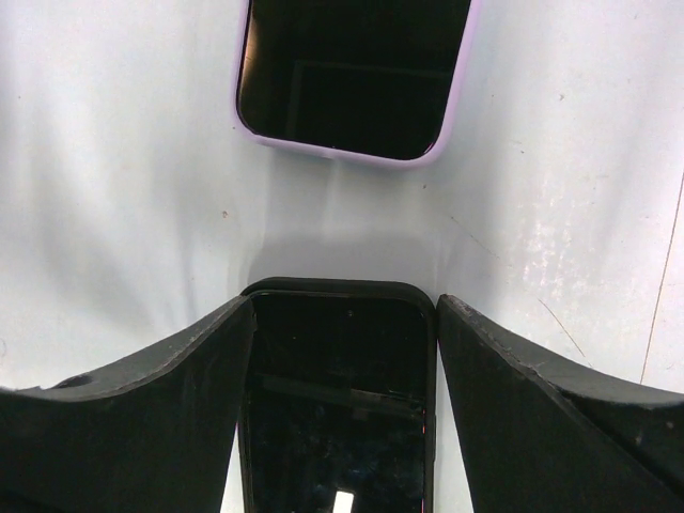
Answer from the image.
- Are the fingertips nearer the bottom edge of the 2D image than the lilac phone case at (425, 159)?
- yes
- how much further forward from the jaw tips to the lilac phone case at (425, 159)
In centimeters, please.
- about 2.6 centimeters
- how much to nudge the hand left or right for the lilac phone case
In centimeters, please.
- 2.8 centimeters right
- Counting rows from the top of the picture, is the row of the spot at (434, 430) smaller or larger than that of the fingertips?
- larger
